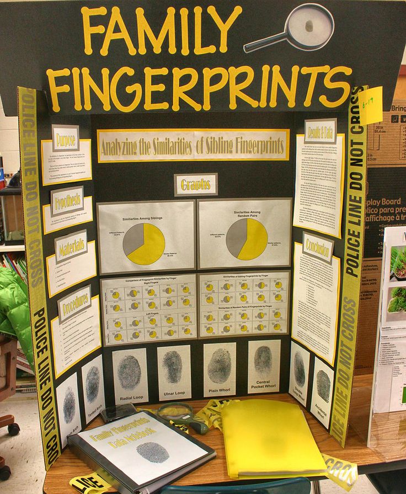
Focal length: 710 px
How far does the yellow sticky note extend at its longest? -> 0.08 m
